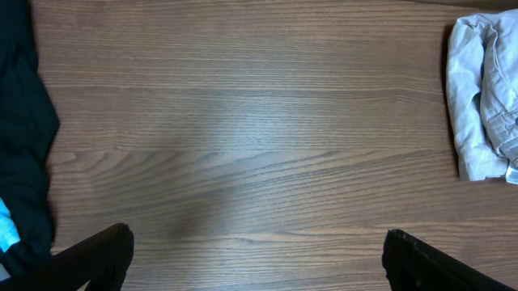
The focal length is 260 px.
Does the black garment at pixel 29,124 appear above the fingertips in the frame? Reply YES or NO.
YES.
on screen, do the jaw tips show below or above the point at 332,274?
Above.
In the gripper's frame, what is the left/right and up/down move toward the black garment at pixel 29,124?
Left 0.287 metres, then down 0.045 metres.
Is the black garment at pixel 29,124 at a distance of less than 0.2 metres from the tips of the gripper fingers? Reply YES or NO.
NO.
